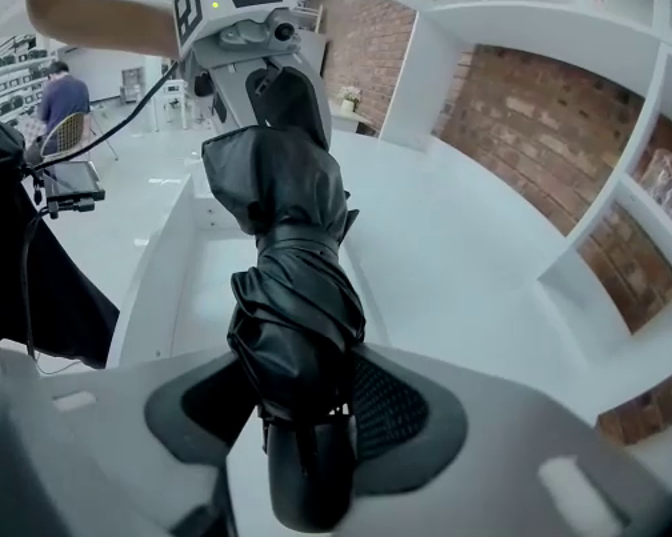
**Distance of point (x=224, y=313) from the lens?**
0.280 m

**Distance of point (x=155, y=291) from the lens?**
0.189 m

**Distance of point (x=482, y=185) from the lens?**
0.582 m

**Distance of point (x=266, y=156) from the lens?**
0.111 m

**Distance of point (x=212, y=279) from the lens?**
0.305 m

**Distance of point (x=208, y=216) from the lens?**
0.338 m

